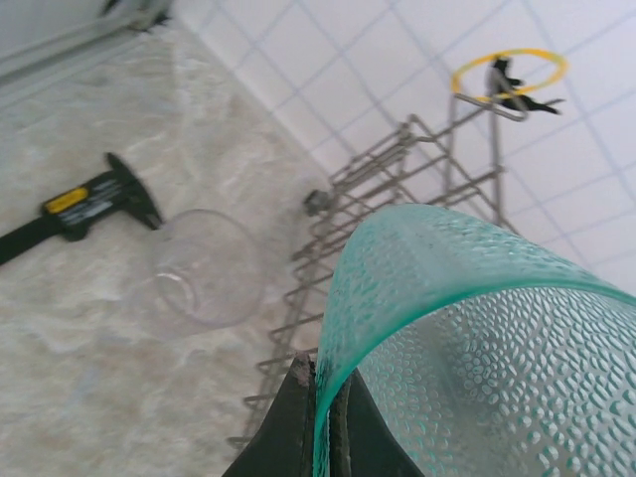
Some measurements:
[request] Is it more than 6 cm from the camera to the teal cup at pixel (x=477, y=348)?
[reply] Yes
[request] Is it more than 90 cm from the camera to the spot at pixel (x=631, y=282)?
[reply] No
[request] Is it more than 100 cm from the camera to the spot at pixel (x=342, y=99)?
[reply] No
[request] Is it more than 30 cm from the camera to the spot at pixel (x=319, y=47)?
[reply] Yes
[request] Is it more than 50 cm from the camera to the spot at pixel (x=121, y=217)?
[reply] No
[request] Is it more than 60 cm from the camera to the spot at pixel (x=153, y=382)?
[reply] No
